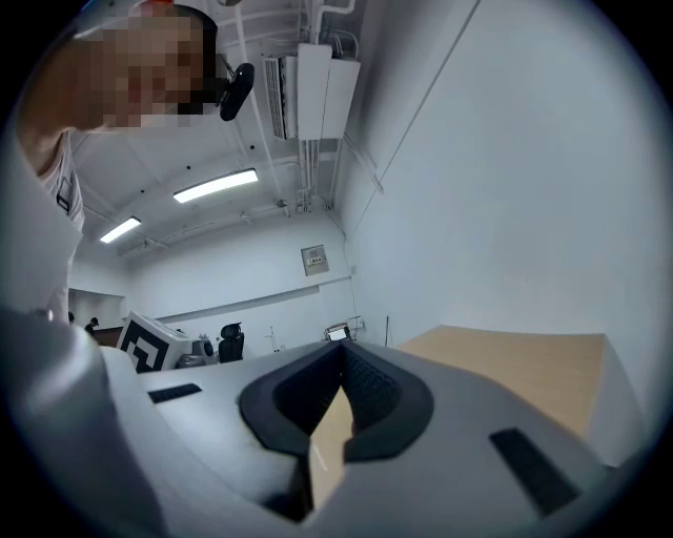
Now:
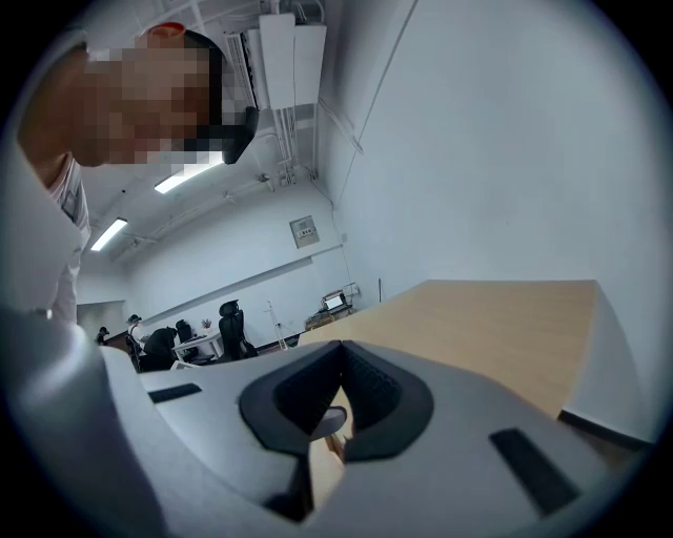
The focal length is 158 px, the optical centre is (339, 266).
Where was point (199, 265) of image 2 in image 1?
[205, 278]
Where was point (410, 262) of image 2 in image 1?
[423, 304]
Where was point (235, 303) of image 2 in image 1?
[237, 326]
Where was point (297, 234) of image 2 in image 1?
[307, 262]
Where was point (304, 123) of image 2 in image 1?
[327, 156]
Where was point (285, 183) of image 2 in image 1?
[301, 210]
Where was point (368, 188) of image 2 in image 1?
[385, 227]
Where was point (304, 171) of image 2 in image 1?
[320, 201]
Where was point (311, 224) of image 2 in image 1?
[322, 253]
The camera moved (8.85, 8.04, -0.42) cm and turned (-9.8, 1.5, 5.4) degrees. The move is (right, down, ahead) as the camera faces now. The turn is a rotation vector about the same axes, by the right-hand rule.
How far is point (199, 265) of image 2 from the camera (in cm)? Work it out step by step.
Same point in image 1: (205, 278)
Lens distortion: too large to triangulate
Estimated depth ≈ 265.4 cm
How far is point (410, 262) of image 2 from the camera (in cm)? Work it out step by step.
Same point in image 1: (423, 304)
Lens distortion: too large to triangulate
Estimated depth ≈ 129.0 cm
